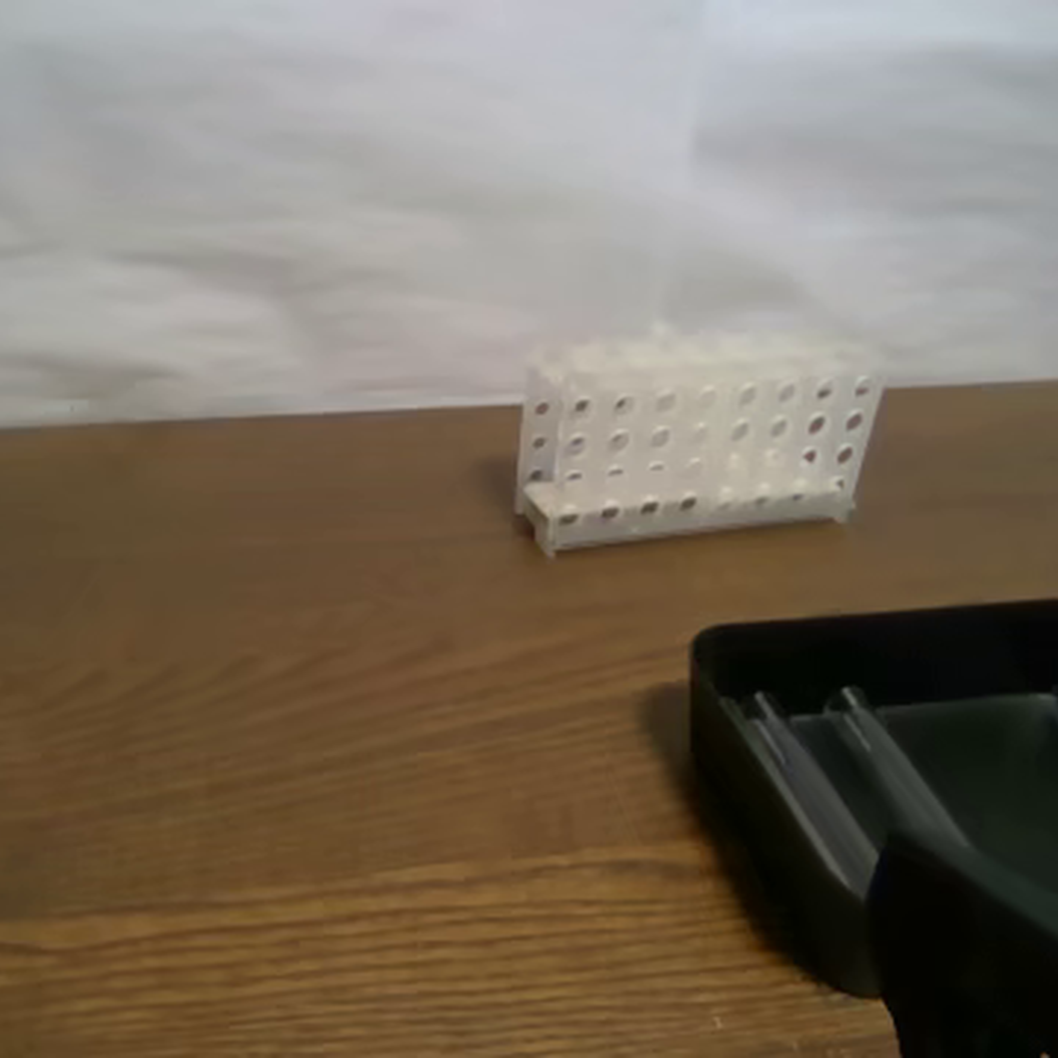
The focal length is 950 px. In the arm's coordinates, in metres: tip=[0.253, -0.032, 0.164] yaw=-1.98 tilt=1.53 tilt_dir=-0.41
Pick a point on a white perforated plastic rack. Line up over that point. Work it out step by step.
White perforated plastic rack: at (695, 436)
Spot straight below the gripper: below the picture
Offset right in the picture ≈ 0.138 m
Offset up in the picture ≈ 0.374 m
Picture right, in the arm's axes = (cos(yaw), sin(yaw)) = (cos(-1.98), sin(-1.98)) = (-0.398, -0.917)
Picture up, in the arm's axes = (-sin(yaw), cos(yaw)) = (0.917, -0.398)
Move = offset right * picture right + offset up * picture up = 0.138 * (-0.398, -0.917) + 0.374 * (0.917, -0.398) = (0.288, -0.275) m
Target = tip + move = (0.253, -0.032) + (0.288, -0.275) = (0.541, -0.307) m
Length of the move = sqrt(0.288^2 + (-0.275)^2) = 0.398 m
Already lined up (within 0.02 m)? 0.398 >= 0.02, so no
